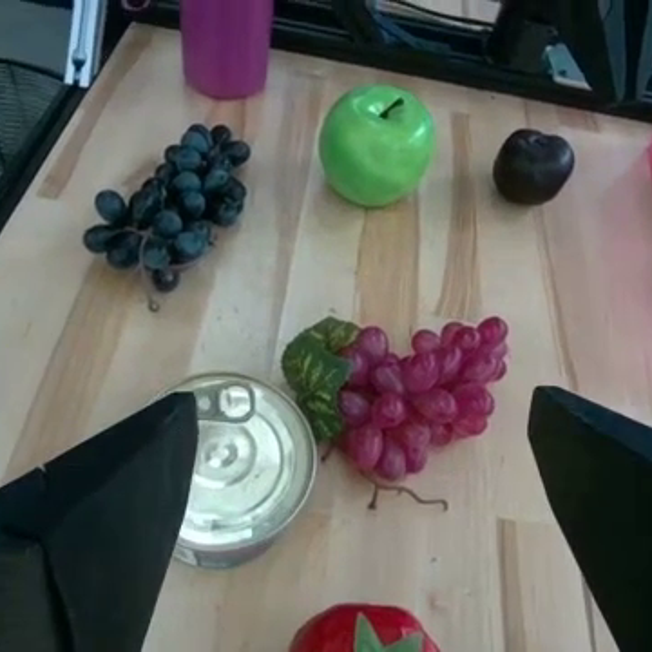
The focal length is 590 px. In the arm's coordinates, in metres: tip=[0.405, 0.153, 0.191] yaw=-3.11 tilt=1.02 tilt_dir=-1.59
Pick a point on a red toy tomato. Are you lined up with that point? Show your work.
Red toy tomato: pixel (354, 627)
Going straight down, the gripper lands at: (313, 613)
Offset right in the image ≈ 0.015 m
Offset up in the image ≈ -0.008 m
Image right, in the arm's axes = (cos(yaw), sin(yaw)) = (cos(-3.11), sin(-3.11)) = (-1.000, -0.032)
Image up, in the arm's axes = (-sin(yaw), cos(yaw)) = (0.032, -1.000)
Move = offset right * image right + offset up * image up = 0.015 * (-1.000, -0.032) + (-0.008) * (0.032, -1.000) = (-0.015, 0.008) m
New position = tip + move = (0.405, 0.153) + (-0.015, 0.008) = (0.390, 0.161) m
Distance to move = sqrt((-0.015)^2 + 0.008^2) = 0.017 m
Lined up (within 0.02 m)? 0.017 < 0.02, so yes
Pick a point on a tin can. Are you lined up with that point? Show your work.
Tin can: pixel (254, 473)
Going straight down, the gripper lands at: (313, 613)
Offset right in the image ≈ -0.027 m
Offset up in the image ≈ 0.058 m
Image right, in the arm's axes = (cos(yaw), sin(yaw)) = (cos(-3.11), sin(-3.11)) = (-1.000, -0.032)
Image up, in the arm's axes = (-sin(yaw), cos(yaw)) = (0.032, -1.000)
Move = offset right * image right + offset up * image up = -0.027 * (-1.000, -0.032) + 0.058 * (0.032, -1.000) = (0.029, -0.057) m
New position = tip + move = (0.405, 0.153) + (0.029, -0.057) = (0.434, 0.096) m
Distance to move = sqrt(0.029^2 + (-0.057)^2) = 0.064 m
Lined up (within 0.02 m)? 0.064 >= 0.02, so no
